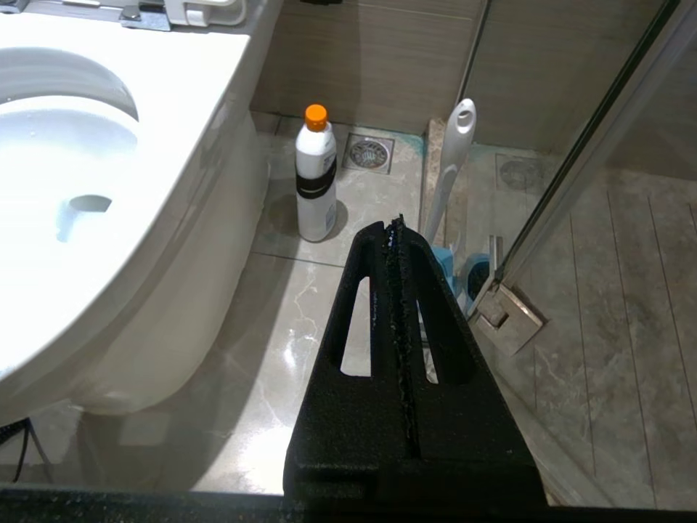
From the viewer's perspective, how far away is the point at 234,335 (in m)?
0.724

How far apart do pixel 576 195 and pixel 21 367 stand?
0.401m

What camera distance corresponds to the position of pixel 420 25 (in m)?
0.772

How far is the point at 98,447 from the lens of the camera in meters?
0.650

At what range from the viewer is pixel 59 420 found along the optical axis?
675 mm

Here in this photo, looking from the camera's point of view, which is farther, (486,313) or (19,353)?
(486,313)

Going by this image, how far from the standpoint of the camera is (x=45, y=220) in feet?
1.856

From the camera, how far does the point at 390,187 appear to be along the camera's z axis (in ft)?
2.931

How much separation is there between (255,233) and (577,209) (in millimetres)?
578

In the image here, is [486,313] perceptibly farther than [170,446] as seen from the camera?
No

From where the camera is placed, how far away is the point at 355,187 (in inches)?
34.82

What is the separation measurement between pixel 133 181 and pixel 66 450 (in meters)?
0.480

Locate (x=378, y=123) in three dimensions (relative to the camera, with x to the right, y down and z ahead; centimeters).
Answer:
(5.9, -28.1, 94.8)

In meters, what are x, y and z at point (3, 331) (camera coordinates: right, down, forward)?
(-0.241, 0.049, 0.320)

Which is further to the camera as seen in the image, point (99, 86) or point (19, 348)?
point (99, 86)

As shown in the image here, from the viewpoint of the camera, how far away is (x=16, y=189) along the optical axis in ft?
1.791

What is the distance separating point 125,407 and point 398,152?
0.657 meters

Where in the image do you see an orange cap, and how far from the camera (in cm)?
(316, 118), 63.5 cm
